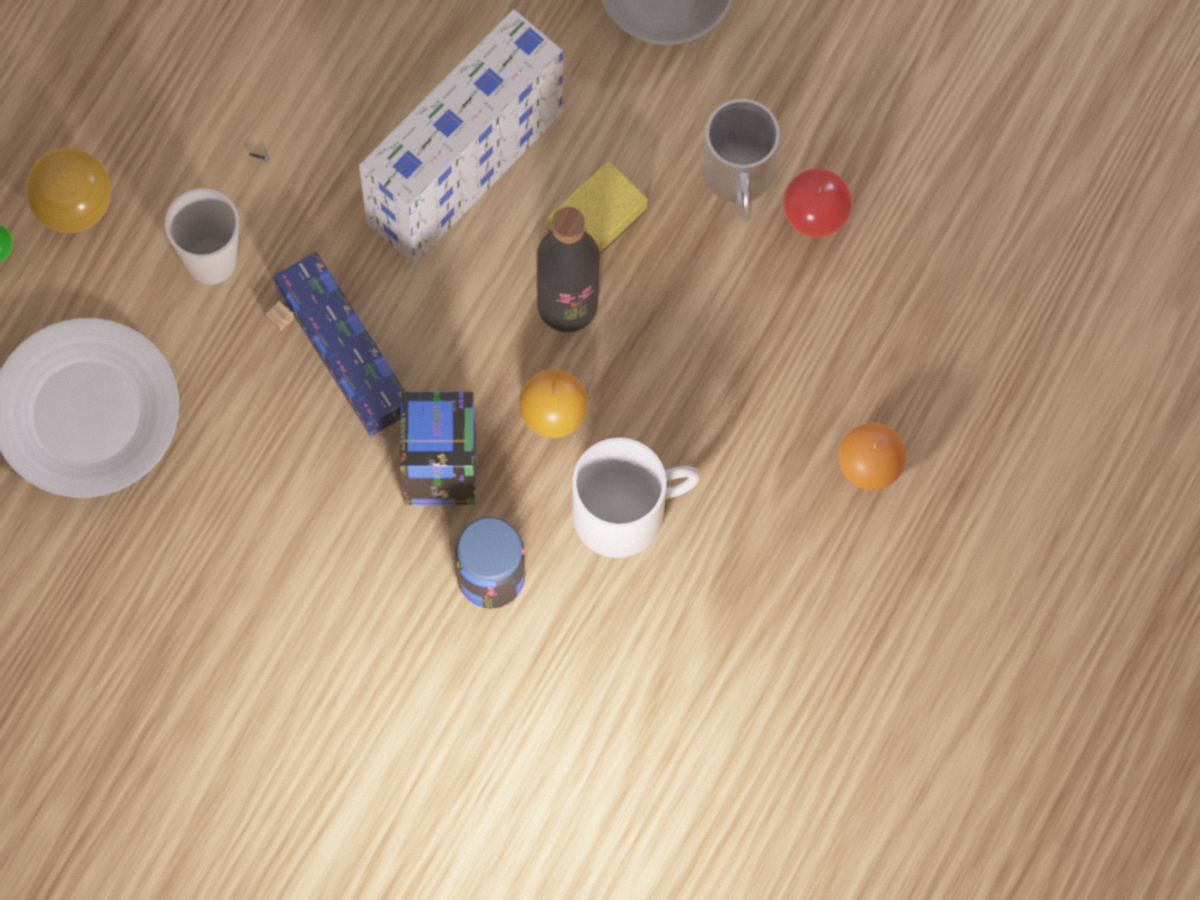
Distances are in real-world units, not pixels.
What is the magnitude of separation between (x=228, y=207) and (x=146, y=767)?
54.1cm

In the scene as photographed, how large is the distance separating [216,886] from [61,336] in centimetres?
56.2

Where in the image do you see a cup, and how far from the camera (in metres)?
(204,234), 4.036 metres

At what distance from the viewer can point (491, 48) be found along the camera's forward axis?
3.938m

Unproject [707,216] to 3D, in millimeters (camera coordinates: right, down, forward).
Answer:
(106, -230, 4063)

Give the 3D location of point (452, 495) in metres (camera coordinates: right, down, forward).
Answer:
(-0.141, 0.043, 3.942)

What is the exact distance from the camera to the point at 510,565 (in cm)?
384.6

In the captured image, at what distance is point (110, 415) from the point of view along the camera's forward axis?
399.2 centimetres

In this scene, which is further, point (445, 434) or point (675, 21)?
point (675, 21)

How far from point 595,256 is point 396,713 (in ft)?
1.549

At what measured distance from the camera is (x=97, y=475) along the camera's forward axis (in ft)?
13.013

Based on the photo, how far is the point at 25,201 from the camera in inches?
159.82

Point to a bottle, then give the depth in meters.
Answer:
[567, 273], 3.879 meters

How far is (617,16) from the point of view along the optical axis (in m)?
4.097

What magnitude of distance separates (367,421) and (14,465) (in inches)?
13.44

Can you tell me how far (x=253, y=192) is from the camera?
406.5 cm

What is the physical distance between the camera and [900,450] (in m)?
3.942
